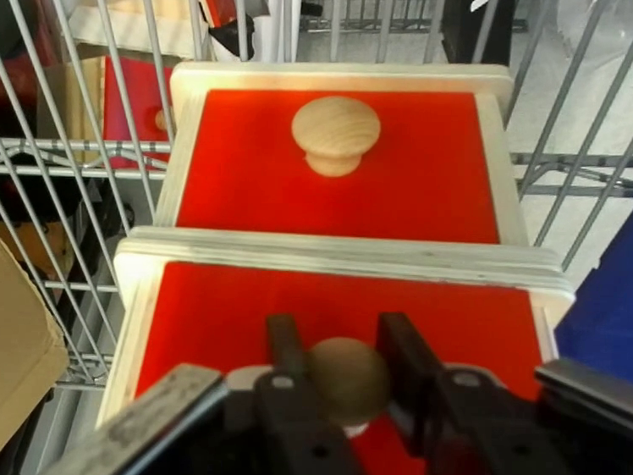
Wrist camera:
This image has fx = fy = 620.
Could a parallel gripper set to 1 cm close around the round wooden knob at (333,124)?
No.
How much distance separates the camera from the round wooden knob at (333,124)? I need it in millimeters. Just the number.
237
